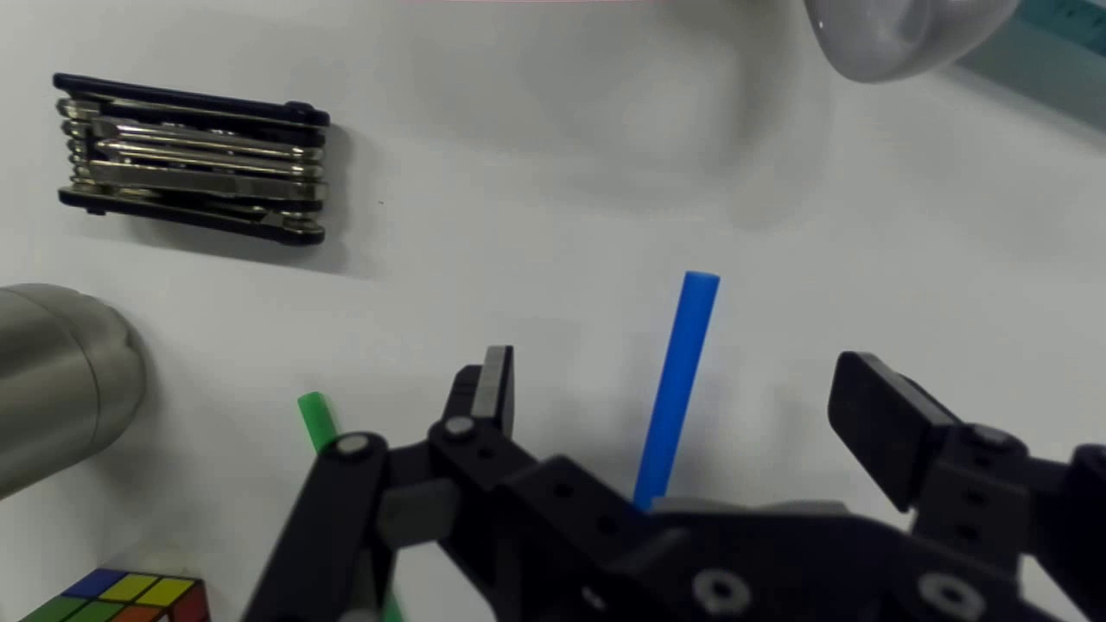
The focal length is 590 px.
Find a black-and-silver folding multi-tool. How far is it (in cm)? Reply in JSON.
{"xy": [194, 160], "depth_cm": 18.4}
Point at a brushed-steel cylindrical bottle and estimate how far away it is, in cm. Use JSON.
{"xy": [60, 379], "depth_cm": 19.8}
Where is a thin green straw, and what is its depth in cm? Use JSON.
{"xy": [319, 422], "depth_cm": 22.4}
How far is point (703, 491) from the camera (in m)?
0.21
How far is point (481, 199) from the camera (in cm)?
20.1
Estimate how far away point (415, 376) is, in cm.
21.9
